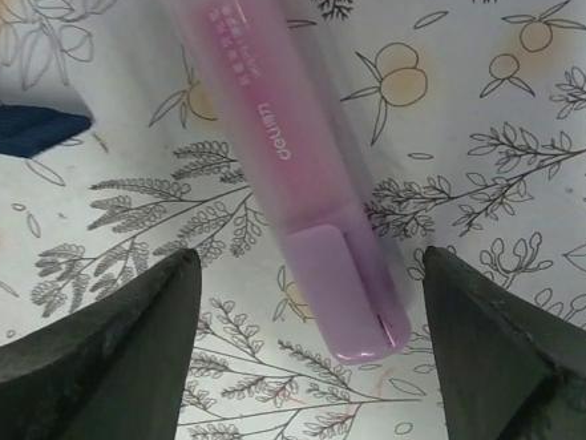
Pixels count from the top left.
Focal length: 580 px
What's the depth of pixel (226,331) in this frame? 17.7 centimetres.
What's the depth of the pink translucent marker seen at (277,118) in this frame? 12.8 centimetres.
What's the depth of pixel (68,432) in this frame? 7.4 centimetres.
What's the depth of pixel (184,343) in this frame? 13.3 centimetres.
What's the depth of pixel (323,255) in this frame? 14.0 centimetres.
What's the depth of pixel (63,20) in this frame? 14.0 centimetres.
